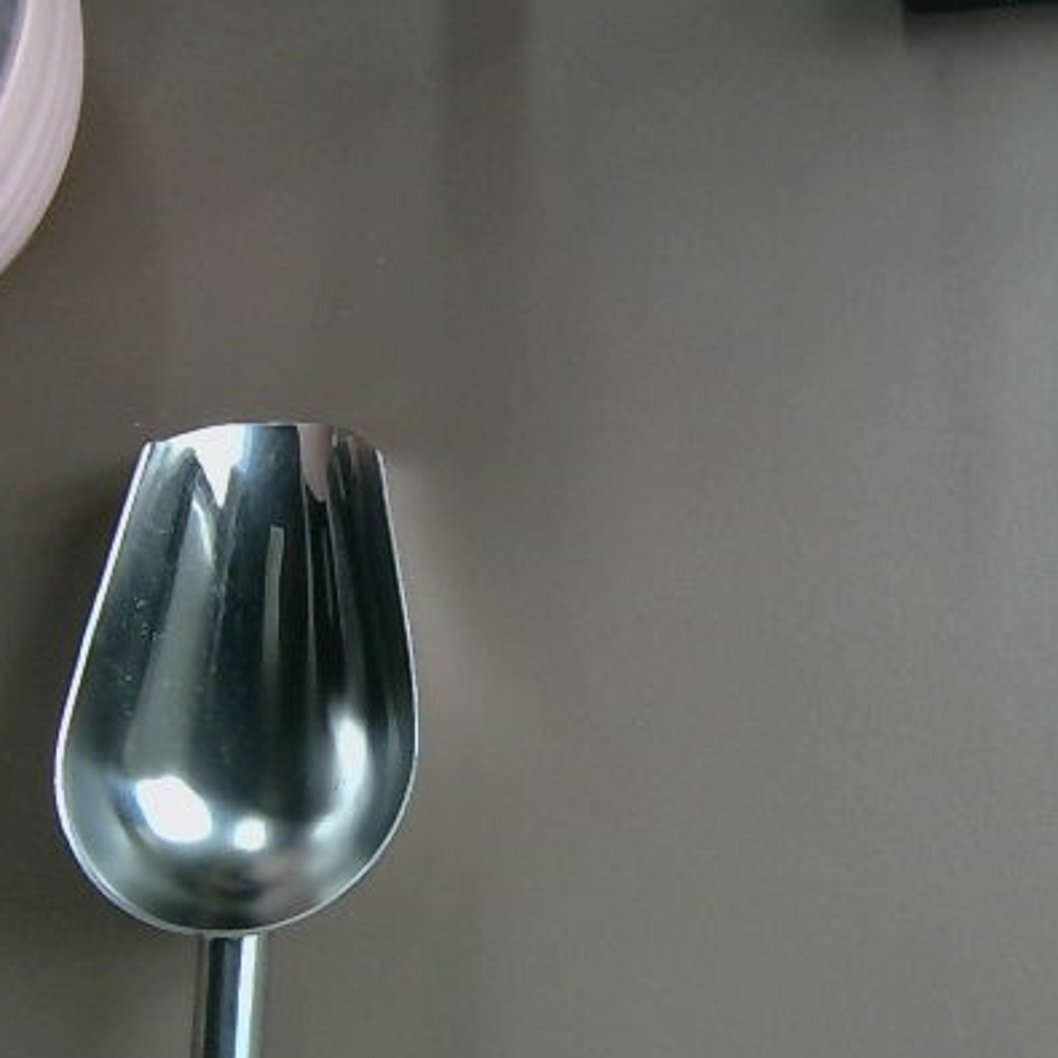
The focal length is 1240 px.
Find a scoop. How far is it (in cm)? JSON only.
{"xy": [239, 737], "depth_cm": 34.9}
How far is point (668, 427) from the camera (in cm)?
37.1
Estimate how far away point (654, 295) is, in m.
0.373
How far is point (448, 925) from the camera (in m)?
0.366
